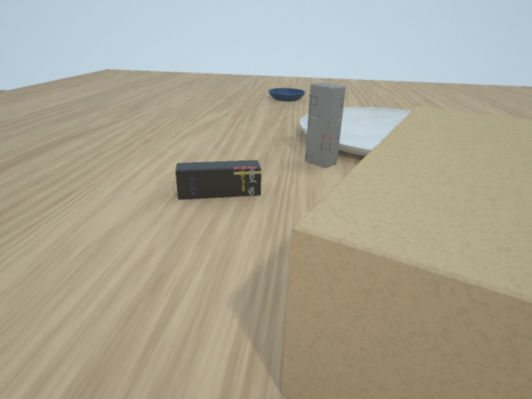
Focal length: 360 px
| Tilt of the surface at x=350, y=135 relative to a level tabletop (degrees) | 0 |
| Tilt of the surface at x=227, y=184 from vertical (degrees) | 0 |
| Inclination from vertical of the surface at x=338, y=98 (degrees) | 0 |
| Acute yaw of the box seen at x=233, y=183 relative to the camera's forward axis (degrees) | 80 |
